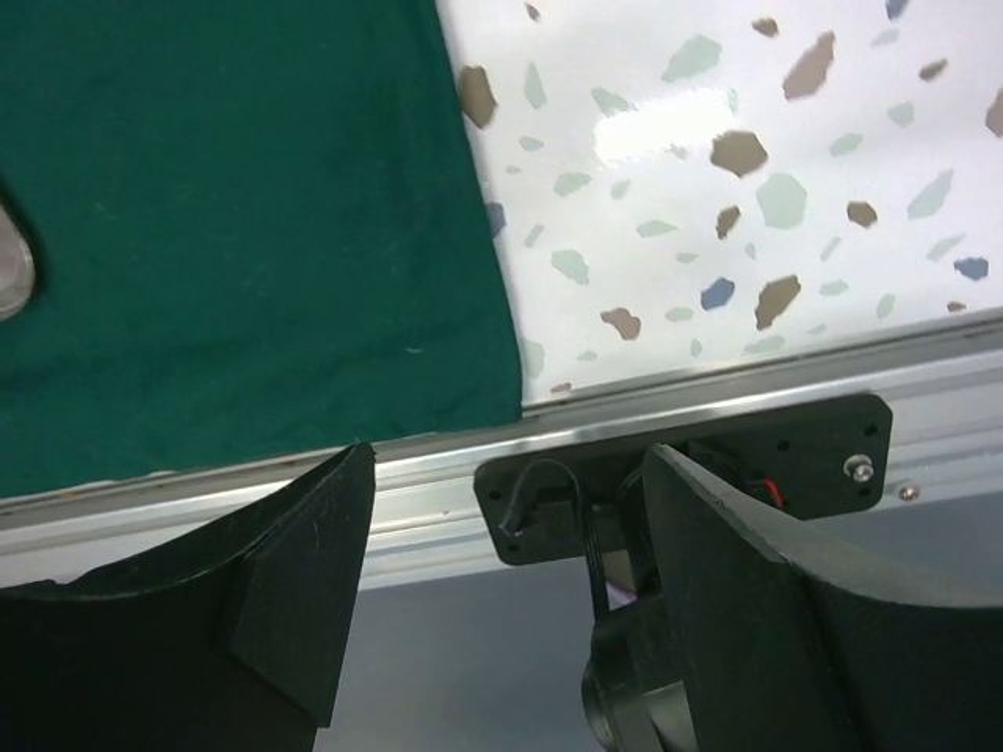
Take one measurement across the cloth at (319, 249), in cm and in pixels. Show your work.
Real span ≈ 18.2 cm
Edge pixels: (35, 249), (492, 249)
Span in pixels = 492 - 35 = 457 px
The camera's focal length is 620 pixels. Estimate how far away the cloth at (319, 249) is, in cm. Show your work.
Depth = focal length * real span / span in pixels = 620 * 18.2 / 457 = 24.7 cm
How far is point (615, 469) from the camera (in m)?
0.298
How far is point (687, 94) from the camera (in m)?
0.217
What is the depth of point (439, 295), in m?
0.256
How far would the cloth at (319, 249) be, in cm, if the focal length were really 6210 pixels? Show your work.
Depth = focal length * real span / span in pixels = 6210 * 18.2 / 457 = 247.3 cm
